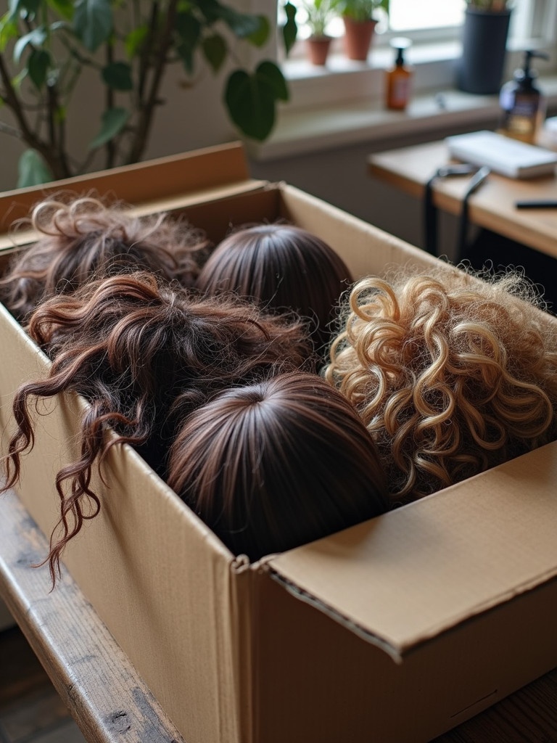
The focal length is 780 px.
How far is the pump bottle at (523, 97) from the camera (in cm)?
148.7
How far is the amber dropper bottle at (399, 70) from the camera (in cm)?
173.9
